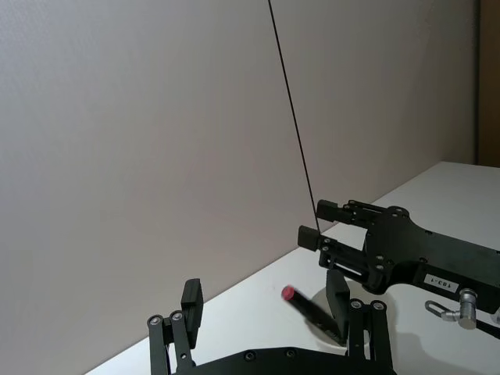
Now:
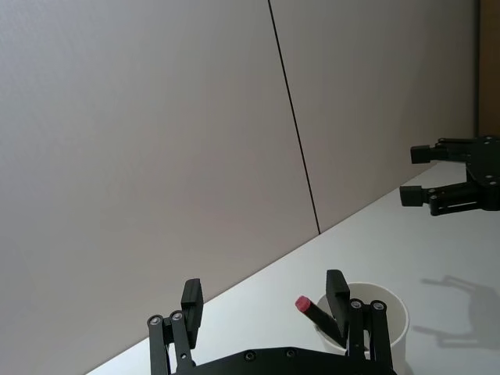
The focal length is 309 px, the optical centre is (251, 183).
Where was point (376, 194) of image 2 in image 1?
[375, 194]
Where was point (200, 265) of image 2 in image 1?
[200, 264]
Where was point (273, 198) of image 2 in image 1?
[272, 198]
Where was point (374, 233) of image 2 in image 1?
hidden
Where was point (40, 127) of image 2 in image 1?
[40, 126]
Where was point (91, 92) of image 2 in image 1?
[91, 91]
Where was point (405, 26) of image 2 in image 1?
[404, 25]
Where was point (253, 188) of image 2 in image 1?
[253, 188]
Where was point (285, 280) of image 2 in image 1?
[285, 279]
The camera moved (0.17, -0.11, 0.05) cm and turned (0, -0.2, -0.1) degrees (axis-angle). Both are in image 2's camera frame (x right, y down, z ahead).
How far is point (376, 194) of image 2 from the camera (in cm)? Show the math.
Match in image 1: (375, 194)
Lens distortion: small
With the camera's turn undone = (375, 194) rotated by (0, 0.2, 0.1) degrees = (376, 194)
Parallax in x = 376 − 376 = 0 px, too small to triangulate
Estimated depth ≈ 71.4 cm
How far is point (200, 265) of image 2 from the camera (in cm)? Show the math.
Match in image 1: (200, 264)
Lens distortion: small
With the camera's turn undone = (200, 264) rotated by (0, 0.2, 0.1) degrees = (201, 264)
Parallax in x = 201 − 200 = 1 px, too small to triangulate
Estimated depth ≈ 53.0 cm
